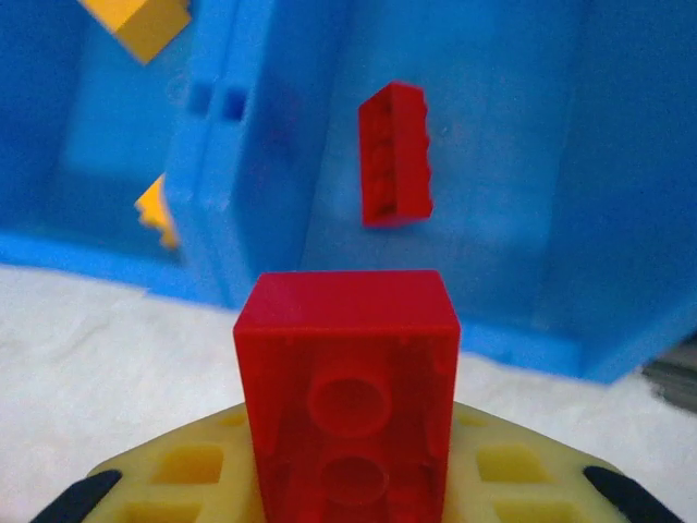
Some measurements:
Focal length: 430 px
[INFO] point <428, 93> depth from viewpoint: 0.232 metres
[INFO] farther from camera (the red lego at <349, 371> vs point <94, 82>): point <94, 82>
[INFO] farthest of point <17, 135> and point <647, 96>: point <17, 135>
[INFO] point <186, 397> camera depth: 0.232 metres
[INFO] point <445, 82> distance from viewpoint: 0.232 metres
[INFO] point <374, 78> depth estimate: 0.235 metres
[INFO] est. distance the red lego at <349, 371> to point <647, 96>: 0.171 metres
